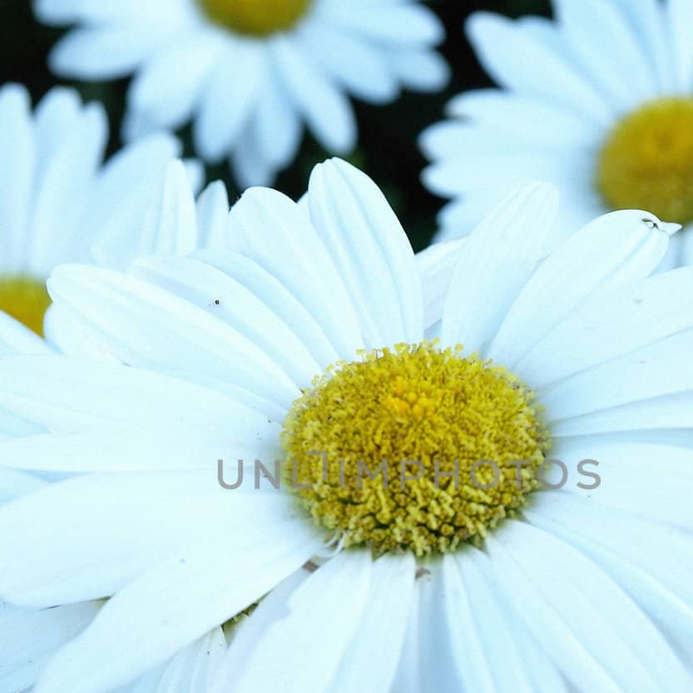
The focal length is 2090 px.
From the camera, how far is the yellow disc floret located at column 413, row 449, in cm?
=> 20.3 centimetres
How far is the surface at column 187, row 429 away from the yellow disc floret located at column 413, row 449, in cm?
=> 2.2 centimetres
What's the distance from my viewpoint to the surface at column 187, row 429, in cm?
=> 19.8 centimetres
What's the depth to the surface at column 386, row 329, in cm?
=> 21.0 centimetres
